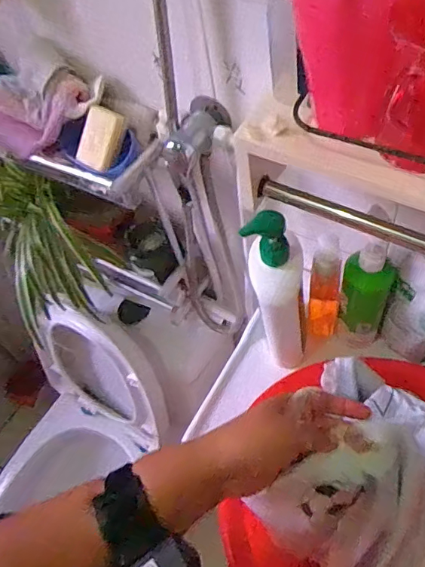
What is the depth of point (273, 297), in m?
0.559
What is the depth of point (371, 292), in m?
0.587
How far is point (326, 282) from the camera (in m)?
0.617
